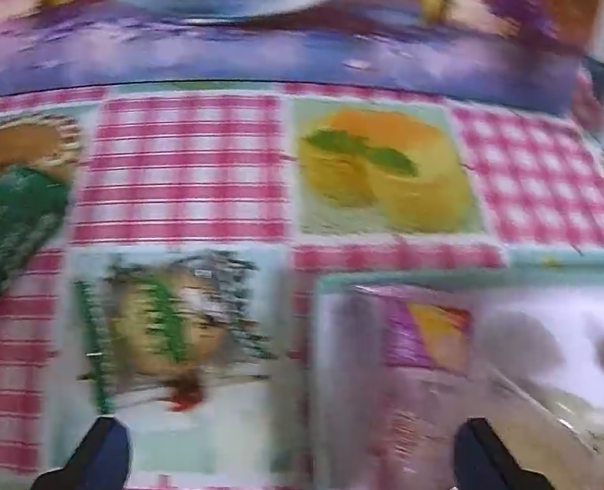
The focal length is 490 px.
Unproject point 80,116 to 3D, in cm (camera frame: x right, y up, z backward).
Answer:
(-15.2, 9.3, -30.4)

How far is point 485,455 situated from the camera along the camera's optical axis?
0.09m

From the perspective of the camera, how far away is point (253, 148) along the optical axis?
29.7cm

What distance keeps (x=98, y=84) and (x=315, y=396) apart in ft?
0.89

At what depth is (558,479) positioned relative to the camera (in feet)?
0.49

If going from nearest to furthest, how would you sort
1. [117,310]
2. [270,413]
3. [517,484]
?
[517,484], [270,413], [117,310]

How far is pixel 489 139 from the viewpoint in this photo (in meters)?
0.33

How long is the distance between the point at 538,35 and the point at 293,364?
0.30 meters

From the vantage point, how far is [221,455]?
19.8 centimetres

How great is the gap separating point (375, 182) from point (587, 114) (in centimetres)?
23.9

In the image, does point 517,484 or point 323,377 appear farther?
point 323,377

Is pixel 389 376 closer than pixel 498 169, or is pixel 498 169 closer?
pixel 389 376

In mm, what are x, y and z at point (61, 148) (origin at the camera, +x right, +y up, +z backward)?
(-157, 67, -287)

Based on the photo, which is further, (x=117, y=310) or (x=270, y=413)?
(x=117, y=310)

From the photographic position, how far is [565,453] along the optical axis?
0.501 feet

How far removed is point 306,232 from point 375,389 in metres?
0.10

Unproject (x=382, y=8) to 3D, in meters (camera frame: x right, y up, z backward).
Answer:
(0.055, 0.162, -0.299)

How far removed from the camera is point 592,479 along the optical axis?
181 millimetres

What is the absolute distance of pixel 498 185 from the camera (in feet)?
0.99

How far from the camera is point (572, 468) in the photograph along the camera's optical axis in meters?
0.15

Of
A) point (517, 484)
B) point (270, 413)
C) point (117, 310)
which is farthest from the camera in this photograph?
point (117, 310)

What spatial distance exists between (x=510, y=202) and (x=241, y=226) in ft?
0.57

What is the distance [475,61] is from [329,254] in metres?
0.20
